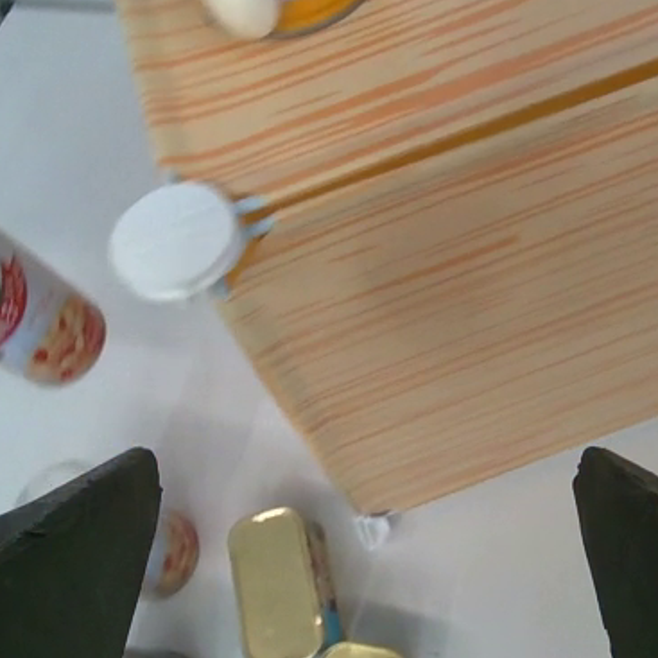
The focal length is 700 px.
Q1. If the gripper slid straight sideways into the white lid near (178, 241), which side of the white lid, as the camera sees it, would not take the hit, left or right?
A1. left

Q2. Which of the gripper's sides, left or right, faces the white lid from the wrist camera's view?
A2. left

